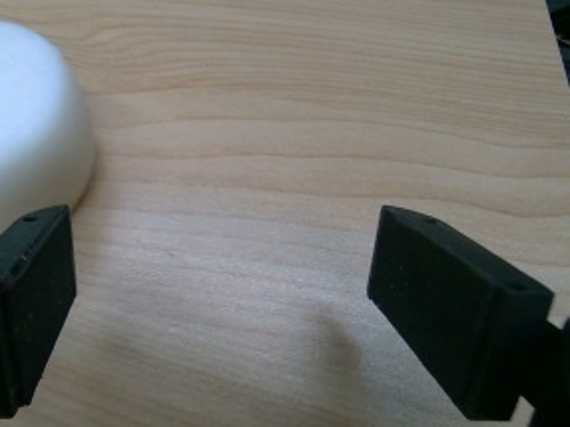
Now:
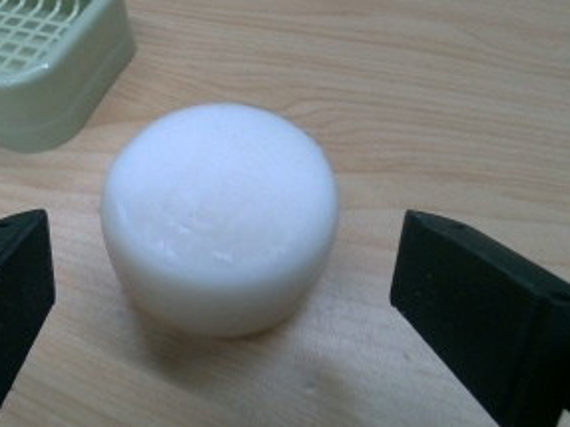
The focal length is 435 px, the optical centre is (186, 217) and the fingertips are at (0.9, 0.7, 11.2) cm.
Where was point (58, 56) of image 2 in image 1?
out of view
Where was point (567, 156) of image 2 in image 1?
[348, 60]
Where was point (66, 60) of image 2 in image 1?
out of view
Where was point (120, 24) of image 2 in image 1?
out of view
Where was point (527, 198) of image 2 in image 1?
[306, 100]
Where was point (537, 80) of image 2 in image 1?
out of view
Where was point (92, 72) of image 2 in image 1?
out of view
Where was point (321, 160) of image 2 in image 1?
[58, 63]
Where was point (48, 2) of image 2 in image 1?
out of view
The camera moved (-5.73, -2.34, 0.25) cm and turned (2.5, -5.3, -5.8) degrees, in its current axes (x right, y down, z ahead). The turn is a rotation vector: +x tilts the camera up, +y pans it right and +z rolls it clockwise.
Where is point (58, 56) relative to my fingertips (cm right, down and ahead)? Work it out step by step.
Same point in image 1: out of view, so can't triangulate
Depth by eye ≈ 15.6 cm
Right of the camera = (x − centre x) × depth / focal length = (58 − 186) × 15.6 / 435 = -4.6 cm
Down from the camera = (y − centre y) × depth / focal length = (56 − 217) × 15.6 / 435 = -5.8 cm
Offset = (right, down, depth) − fingertips = (-4.6, -5.8, 15.6) − (0.9, 0.7, 11.2) = (-5.5, -6.5, 4.4) cm
Between the fingers? no
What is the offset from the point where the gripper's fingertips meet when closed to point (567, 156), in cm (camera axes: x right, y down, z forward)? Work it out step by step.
Same point in image 1: (348, 60)
Lens distortion: small
Corrected for the turn = (348, 60) rotated by (-2.5, 5.3, 5.8) degrees = (408, 95)
Disparity in x = 408 − 567 = -159 px
Pixels from centre = 408 − 186 = 222 px
Depth = (focal length × move right − pixels from centre × move ahead) / disparity = (435 × (-5.73) − 222 × 0.25) / (-159) = (-2492.55 − 55.5) / (-159) = -2548.05 / (-159) = 16.0 cm
Right of the camera ≈ 14.2 cm
Down from the camera ≈ -2.2 cm
Offset = (right, down, depth) − fingertips = (14.2, -2.2, 16.0) − (0.9, 0.7, 11.2) = (13.3, -2.9, 4.8) cm
Between the fingers? no
